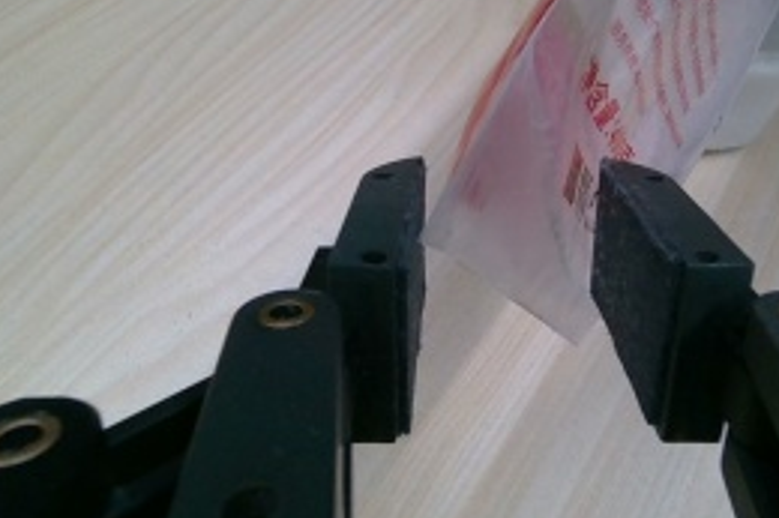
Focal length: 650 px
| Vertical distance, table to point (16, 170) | 0 mm |
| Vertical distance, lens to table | 227 mm |
